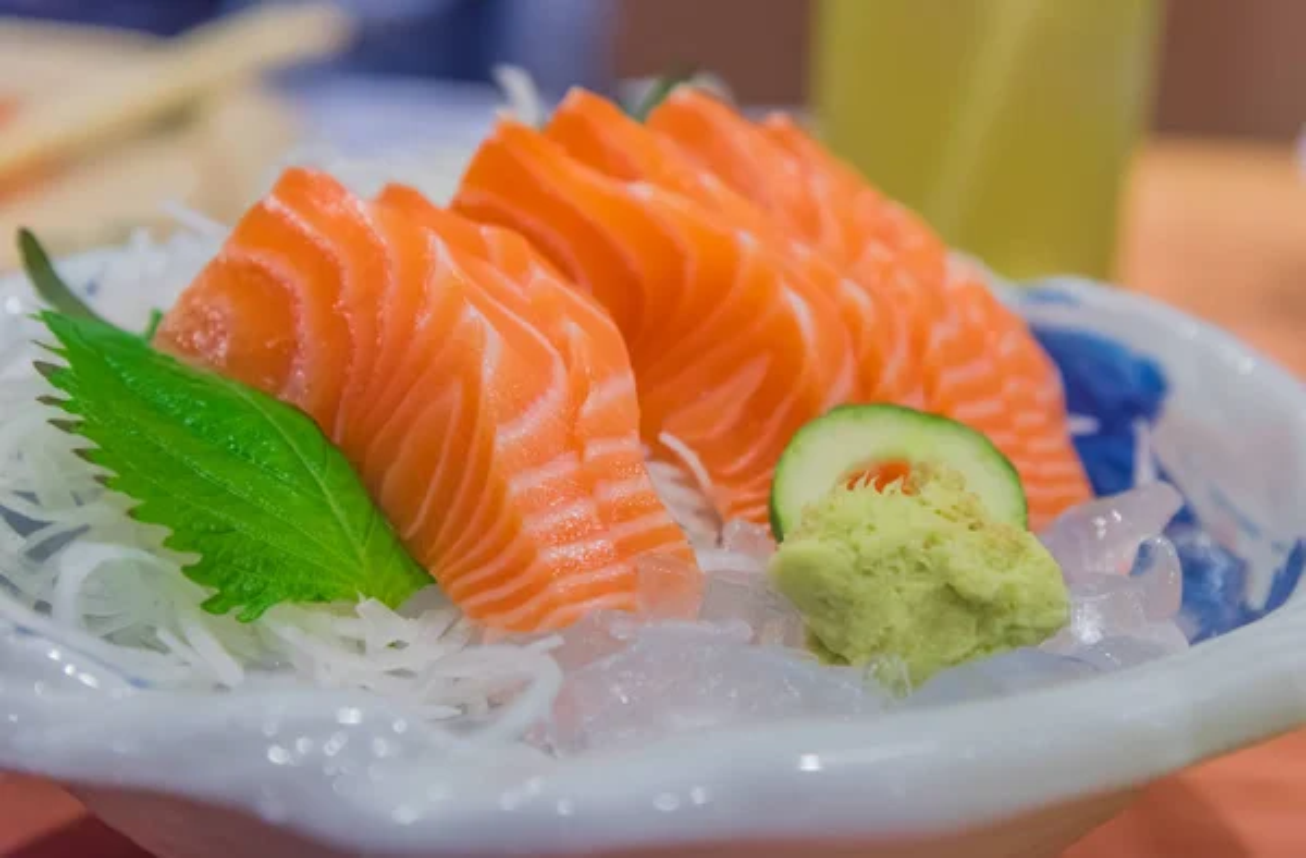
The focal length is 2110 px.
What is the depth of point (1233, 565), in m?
0.361
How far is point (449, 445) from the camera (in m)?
0.313
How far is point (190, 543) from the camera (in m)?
0.306
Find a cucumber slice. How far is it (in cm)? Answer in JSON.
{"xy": [889, 445], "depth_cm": 33.1}
